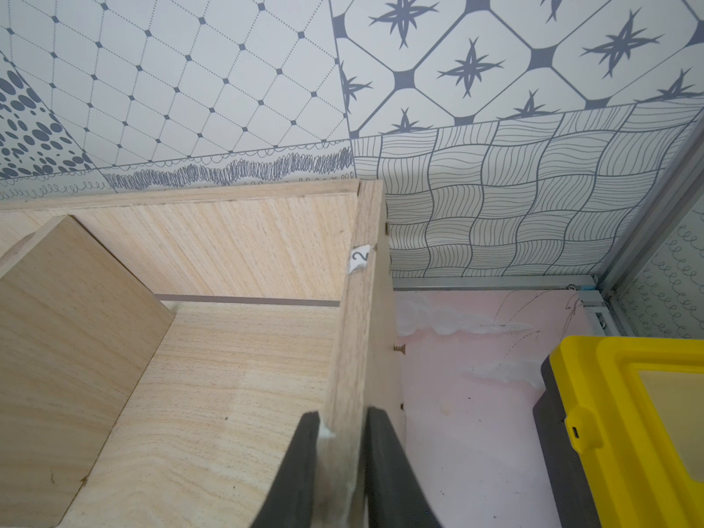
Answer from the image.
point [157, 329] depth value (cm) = 24
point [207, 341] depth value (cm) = 23
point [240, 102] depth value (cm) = 36
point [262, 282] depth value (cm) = 21
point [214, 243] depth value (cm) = 19
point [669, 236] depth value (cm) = 41
